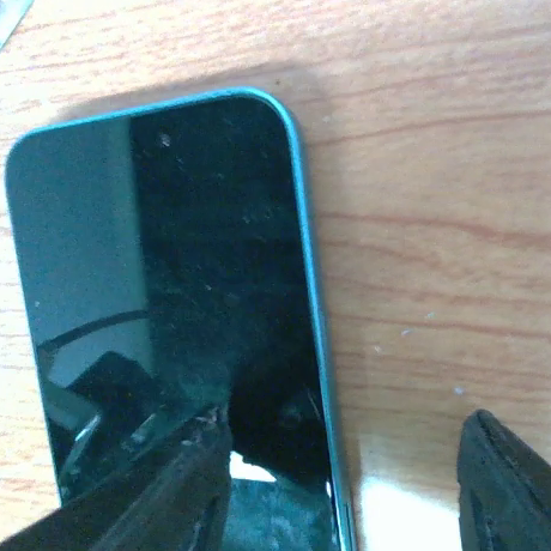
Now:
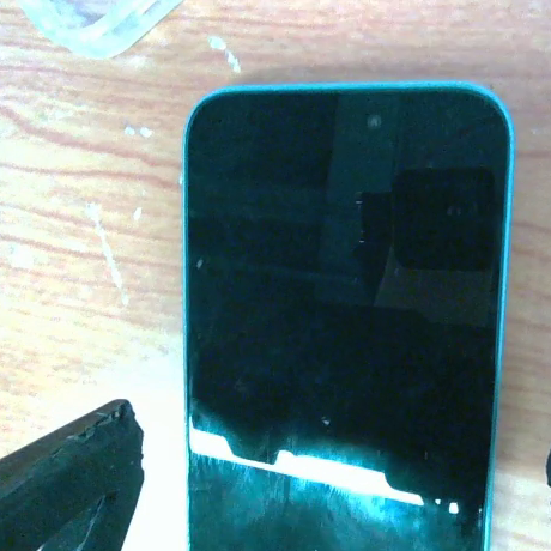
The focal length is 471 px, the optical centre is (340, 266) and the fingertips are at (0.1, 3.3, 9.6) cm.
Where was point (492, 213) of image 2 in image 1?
[287, 211]
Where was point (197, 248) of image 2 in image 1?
[32, 290]
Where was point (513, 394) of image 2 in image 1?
[355, 393]
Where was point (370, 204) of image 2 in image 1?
[177, 223]
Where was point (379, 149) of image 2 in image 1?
[168, 166]
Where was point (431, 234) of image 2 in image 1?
[230, 241]
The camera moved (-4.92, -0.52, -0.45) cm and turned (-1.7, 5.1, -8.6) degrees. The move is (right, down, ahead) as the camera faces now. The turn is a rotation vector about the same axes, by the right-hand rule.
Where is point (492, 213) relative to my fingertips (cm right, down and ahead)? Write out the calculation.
In image 1: (287, 211)
Lens distortion: small
Corrected for the turn = (287, 211) rotated by (1.7, -5.1, 8.6) degrees = (254, 185)
Disparity in x = 254 - 492 = -238 px
Pixels from centre = 254 - 340 = -86 px
Depth = (focal length * move right - pixels from centre * move ahead) / disparity = (471 * (-4.92) - (-86) * (-0.45)) / (-238) = (-2317.32 - 38.7) / (-238) = -2356.02 / (-238) = 9.9 cm
Right of the camera = (x - centre x) * depth / focal length = (492 - 340) * 9.9 / 471 = 3.2 cm
Down from the camera = (y - centre y) * depth / focal length = (213 - 266) * 9.9 / 471 = -1.1 cm
Offset = (right, down, depth) - fingertips = (3.2, -1.1, 9.9) - (0.1, 3.3, 9.6) = (3.1, -4.4, 0.3) cm
Between the fingers? no
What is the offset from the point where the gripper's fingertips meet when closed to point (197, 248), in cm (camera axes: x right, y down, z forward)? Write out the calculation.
In image 1: (32, 290)
Lens distortion: small
Corrected for the turn = (32, 290) rotated by (1.7, -5.1, 8.6) degrees = (-31, 224)
Disparity in x = -31 - 197 = -228 px
Pixels from centre = -31 - 340 = -371 px
Depth = (focal length * move right - pixels from centre * move ahead) / disparity = (471 * (-4.92) - (-371) * (-0.45)) / (-228) = (-2317.32 - 166.95) / (-228) = -2484.27 / (-228) = 10.9 cm
Right of the camera = (x - centre x) * depth / focal length = (197 - 340) * 10.9 / 471 = -3.3 cm
Down from the camera = (y - centre y) * depth / focal length = (248 - 266) * 10.9 / 471 = -0.4 cm
Offset = (right, down, depth) - fingertips = (-3.3, -0.4, 10.9) - (0.1, 3.3, 9.6) = (-3.4, -3.7, 1.3) cm
Between the fingers? no
